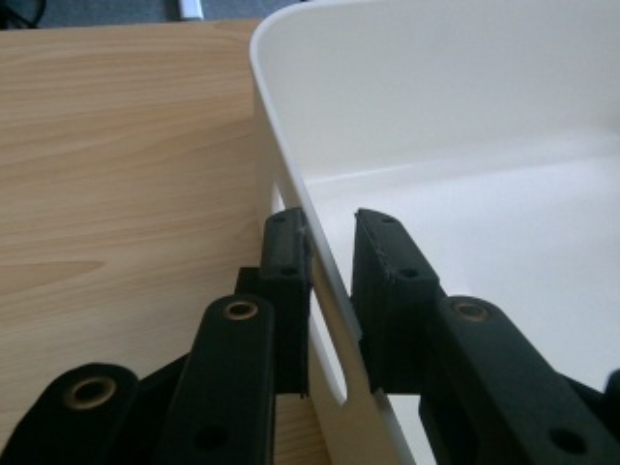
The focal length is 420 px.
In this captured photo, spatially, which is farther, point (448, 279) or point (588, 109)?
point (588, 109)

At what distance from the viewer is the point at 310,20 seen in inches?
6.71

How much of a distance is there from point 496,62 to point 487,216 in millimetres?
80

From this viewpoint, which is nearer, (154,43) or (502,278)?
(502,278)

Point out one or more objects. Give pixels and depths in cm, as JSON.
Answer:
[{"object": "tub", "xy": [481, 146], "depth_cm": 25.9}]

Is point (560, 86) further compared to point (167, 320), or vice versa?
point (560, 86)

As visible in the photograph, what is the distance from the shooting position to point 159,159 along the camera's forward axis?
22.8 cm

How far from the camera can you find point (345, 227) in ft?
0.719

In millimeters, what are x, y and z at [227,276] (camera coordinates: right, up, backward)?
(-39, -20, -195)

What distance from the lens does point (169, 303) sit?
0.602 ft

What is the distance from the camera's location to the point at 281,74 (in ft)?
0.593

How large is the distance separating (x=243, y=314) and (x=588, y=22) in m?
0.245

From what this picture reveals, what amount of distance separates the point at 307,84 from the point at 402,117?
61mm

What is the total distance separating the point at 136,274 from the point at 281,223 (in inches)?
4.73

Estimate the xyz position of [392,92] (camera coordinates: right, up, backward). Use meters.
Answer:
(0.041, 0.070, -0.212)

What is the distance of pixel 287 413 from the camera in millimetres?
164

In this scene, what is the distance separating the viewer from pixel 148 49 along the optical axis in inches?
11.11

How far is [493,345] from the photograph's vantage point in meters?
0.064
